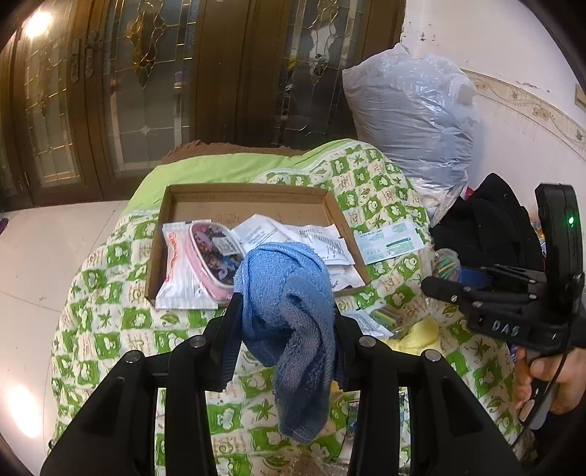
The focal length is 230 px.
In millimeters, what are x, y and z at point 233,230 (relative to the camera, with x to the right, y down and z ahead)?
(-72, -15, 328)

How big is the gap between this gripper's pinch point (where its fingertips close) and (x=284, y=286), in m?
0.043

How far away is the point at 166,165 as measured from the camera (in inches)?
19.55

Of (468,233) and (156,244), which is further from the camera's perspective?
(468,233)

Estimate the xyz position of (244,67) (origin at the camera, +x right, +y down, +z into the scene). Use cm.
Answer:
(-17.6, -79.1, 79.9)

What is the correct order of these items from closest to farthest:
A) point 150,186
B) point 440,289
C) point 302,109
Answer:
point 440,289 < point 150,186 < point 302,109

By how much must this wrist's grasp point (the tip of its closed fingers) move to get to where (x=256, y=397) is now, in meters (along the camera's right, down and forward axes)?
(-0.028, 0.134, 0.069)

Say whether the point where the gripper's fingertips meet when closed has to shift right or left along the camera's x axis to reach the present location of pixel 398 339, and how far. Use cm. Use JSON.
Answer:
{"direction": "right", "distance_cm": 13.5}

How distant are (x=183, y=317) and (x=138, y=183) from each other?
3.956 ft

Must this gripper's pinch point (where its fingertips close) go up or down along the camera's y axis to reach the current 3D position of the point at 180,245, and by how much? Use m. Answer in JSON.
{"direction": "up", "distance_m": 0.027}

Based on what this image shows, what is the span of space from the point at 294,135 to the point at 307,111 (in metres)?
0.149

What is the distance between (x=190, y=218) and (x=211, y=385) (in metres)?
0.326

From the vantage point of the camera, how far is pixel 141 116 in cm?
87.4

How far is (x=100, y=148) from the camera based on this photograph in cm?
90.1

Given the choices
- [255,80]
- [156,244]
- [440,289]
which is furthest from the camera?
[255,80]

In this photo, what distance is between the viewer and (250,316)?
0.318 ft

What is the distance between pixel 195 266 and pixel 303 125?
1.058 metres

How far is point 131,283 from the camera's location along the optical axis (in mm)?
264

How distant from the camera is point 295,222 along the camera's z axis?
0.400 metres

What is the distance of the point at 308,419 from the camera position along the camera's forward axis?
8.2cm

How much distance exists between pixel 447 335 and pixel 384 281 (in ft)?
0.499

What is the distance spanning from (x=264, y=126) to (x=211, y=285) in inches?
39.95

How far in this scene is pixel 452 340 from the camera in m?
0.196

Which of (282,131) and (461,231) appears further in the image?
(282,131)

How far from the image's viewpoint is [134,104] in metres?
0.818

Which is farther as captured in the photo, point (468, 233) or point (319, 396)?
point (468, 233)

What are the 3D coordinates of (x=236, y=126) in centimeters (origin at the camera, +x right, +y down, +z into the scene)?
(-22.6, -56.3, 99.8)
